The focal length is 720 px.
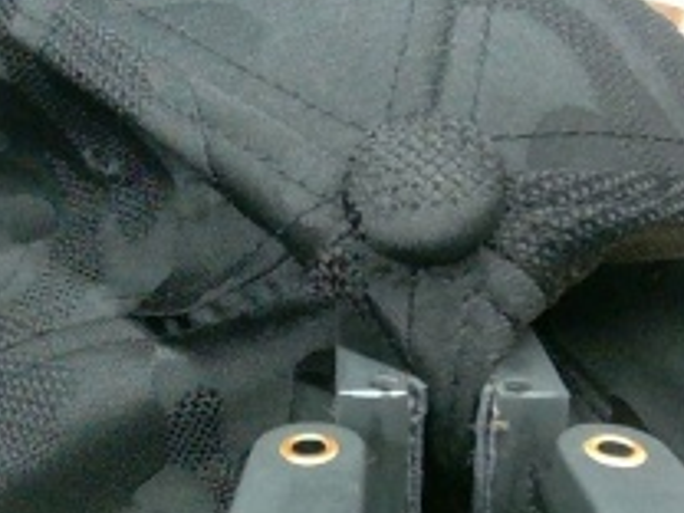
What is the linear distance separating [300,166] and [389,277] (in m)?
0.02

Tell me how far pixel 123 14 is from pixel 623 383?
3.68 inches

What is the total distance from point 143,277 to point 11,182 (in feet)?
0.11

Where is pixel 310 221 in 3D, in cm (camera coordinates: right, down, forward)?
(-0.4, -0.4, 9.2)

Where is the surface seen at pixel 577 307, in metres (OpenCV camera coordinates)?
(0.035, 0.008, 0.106)

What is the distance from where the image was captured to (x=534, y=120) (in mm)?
95

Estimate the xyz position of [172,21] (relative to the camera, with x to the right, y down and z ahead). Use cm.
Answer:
(-2.4, -3.3, 10.4)

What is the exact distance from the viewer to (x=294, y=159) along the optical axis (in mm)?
94

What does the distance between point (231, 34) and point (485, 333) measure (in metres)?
0.05

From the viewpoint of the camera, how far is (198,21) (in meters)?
0.10

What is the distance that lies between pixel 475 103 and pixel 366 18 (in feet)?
0.07

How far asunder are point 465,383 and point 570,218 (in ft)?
0.08

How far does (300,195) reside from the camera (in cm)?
9.3

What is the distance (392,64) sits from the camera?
3.81 inches

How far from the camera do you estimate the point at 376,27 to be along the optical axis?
10.0cm

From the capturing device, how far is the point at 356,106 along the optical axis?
0.314 ft

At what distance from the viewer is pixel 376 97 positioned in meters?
0.10

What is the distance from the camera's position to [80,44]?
0.330 ft
